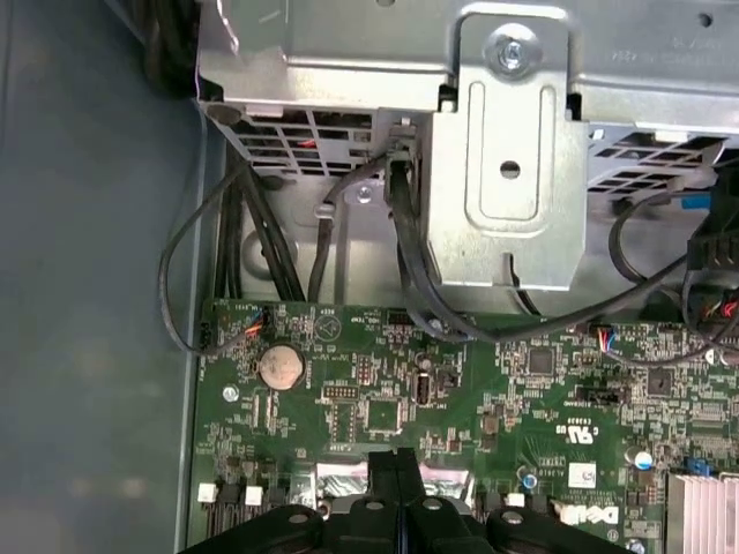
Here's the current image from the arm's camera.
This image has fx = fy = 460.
> From this vantage point, how far off is the surface at (x=209, y=261) in inches? Leave out the unit.
9
> From this vantage point, how far off is the surface at (x=327, y=289) in inches? Leave out the unit.
9
> From this vantage point, how far off is the surface at (x=475, y=432) in inches? Leave out the unit.
9
> From this vantage point, how far off is the surface at (x=310, y=444) in inches? Leave out the unit.
8
> From this vantage point, how far off is the surface at (x=218, y=38) in inches? Leave out the unit.
6
